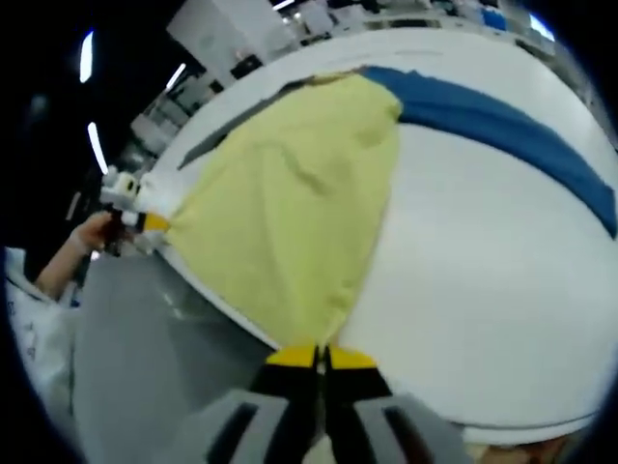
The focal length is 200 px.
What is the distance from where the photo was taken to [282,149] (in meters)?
0.209

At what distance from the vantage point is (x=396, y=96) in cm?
18.4

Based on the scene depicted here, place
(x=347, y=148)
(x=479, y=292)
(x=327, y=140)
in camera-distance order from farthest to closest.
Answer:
(x=327, y=140) → (x=347, y=148) → (x=479, y=292)

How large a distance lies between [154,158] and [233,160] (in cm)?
605.4

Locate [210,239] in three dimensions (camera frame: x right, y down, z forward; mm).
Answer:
(-127, -13, 213)

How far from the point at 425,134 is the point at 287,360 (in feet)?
0.681

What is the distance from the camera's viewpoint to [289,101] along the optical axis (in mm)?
294

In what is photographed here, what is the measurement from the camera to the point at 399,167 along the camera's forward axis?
14.7 cm

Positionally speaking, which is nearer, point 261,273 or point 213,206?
point 261,273

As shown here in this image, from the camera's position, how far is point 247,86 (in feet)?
2.076

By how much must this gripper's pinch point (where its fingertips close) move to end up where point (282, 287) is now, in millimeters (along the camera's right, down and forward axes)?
(-36, -30, 7)

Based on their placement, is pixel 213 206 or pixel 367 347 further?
pixel 213 206

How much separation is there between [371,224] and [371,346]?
78 millimetres

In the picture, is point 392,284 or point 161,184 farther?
point 161,184

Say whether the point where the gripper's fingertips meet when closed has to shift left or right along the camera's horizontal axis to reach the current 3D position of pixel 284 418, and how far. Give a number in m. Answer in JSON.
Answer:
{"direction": "left", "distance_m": 0.022}

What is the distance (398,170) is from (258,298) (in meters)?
0.148

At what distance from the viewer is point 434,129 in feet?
0.489

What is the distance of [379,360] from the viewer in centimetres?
10.2

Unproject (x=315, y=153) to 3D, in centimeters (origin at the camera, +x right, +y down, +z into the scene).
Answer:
(-0.3, -9.4, 18.1)

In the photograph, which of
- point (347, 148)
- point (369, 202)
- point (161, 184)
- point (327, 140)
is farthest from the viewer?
point (161, 184)

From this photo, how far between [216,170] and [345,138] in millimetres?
235

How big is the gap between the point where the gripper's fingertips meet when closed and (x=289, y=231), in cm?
8.1

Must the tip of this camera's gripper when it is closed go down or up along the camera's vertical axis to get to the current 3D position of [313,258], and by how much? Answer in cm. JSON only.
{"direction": "up", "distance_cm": 5.0}

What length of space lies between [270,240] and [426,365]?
0.140 metres

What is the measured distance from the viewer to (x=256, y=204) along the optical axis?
195 mm

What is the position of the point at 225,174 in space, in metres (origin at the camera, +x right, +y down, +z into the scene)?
(-0.141, -0.116, 0.271)

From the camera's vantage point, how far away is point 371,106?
187 millimetres
